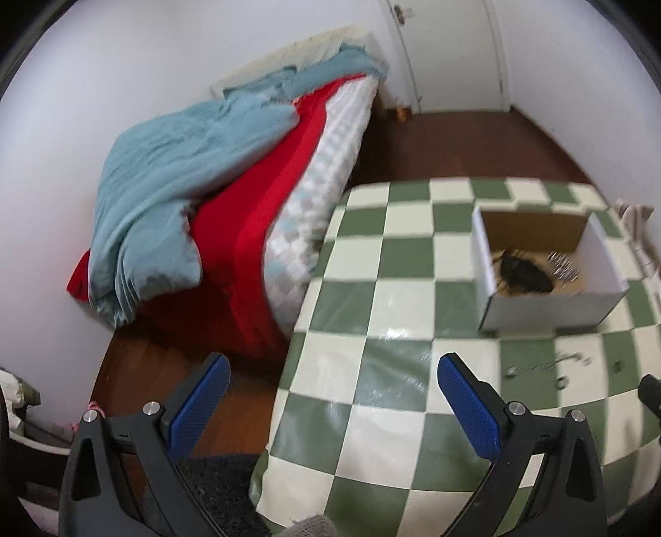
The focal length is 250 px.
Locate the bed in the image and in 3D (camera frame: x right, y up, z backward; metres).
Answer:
(231,198), at (-0.226, 0.185, -0.519)

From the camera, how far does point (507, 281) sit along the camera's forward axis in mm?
247

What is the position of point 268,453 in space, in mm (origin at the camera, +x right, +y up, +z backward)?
(-72, -194, -230)

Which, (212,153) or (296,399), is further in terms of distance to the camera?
(212,153)

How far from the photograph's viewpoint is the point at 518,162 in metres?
1.045

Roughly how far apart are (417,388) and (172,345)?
1192 millimetres

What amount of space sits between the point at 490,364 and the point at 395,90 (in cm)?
229.1

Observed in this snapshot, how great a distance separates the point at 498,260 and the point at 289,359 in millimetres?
299

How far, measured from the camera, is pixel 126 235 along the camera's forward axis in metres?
0.416

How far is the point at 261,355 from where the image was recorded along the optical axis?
0.553 meters

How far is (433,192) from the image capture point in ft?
1.330

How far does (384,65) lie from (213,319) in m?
2.198

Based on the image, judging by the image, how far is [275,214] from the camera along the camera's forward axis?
1.478 ft

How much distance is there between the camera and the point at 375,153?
150.0 cm

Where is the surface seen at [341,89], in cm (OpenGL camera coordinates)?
(4.9, 107.8, -113.4)

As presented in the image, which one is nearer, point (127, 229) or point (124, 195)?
point (127, 229)

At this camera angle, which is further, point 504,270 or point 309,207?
point 309,207

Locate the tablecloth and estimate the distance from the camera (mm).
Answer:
[396,364], 257 mm

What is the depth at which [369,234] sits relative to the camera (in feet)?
1.281
